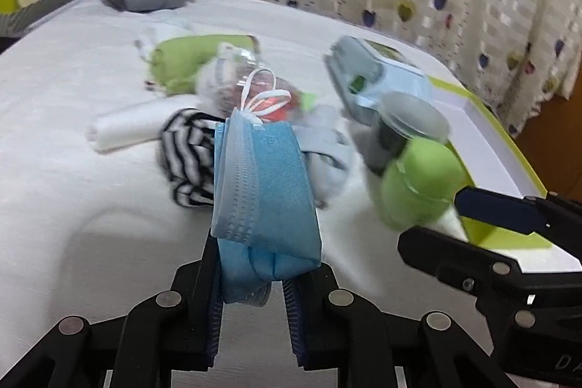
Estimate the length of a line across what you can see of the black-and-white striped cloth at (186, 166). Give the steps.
Real size: about 6.4 cm
Opposite edges: (182, 205), (194, 108)
Size in the image = sqrt((194 - 182)^2 + (205 - 108)^2) = 98 px
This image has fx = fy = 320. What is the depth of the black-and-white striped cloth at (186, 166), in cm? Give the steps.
Depth = focal length * real size / size in the image = 320 * 6.4 / 98 = 20.9 cm
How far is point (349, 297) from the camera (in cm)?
7.7
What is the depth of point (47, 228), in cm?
16.9
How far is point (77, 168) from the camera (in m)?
0.211
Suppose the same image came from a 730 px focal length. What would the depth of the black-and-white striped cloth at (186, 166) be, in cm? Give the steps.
Depth = focal length * real size / size in the image = 730 * 6.4 / 98 = 47.7 cm
